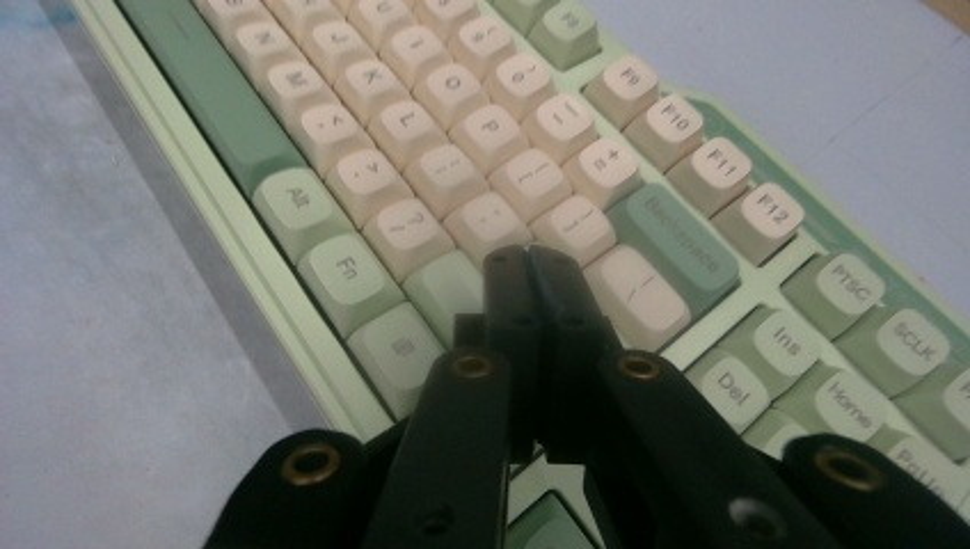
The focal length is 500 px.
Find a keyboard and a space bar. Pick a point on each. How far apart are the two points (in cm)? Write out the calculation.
Keyboard: pixel (394, 136), depth ≈ 13.6 cm
Space bar: pixel (248, 138), depth ≈ 12.9 cm
Difference across the image ≈ 3.7 cm
Depth difference = 13.6 - 12.9 = 0.7 cm
Straight-line distance = √(difference across the image² + depth difference²) = √(3.7² + 0.7²) = 3.8 cm
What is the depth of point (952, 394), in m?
0.118
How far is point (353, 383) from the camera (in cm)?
11.2
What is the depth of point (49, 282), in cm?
13.2
